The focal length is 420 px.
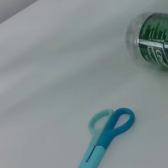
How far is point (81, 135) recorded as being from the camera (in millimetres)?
454

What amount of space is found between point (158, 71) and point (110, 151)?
0.399 feet

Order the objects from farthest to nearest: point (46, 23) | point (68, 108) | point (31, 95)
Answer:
point (46, 23), point (31, 95), point (68, 108)

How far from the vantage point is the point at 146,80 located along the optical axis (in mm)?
477

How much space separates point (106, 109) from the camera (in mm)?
469

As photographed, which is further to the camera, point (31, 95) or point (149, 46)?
point (31, 95)

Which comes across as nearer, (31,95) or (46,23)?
(31,95)

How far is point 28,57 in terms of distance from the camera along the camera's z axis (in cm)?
68.2

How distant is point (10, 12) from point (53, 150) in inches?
20.34

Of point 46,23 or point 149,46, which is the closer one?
point 149,46

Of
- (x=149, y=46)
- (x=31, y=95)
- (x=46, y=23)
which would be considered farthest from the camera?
(x=46, y=23)

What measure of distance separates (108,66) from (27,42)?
23.2cm

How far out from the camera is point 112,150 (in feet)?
1.346

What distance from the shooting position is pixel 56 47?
0.663m

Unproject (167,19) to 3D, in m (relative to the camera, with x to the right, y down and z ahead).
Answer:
(0.088, -0.068, 0.437)

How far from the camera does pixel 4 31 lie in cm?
83.0

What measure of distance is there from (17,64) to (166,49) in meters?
0.316

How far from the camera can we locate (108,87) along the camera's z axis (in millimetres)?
503

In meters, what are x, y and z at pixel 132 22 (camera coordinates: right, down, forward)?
(0.057, -0.072, 0.486)

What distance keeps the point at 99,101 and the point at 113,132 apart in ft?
0.236

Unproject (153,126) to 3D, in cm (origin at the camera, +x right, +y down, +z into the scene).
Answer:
(6.8, 4.1, 40.9)

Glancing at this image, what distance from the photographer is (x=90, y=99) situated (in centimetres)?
50.2
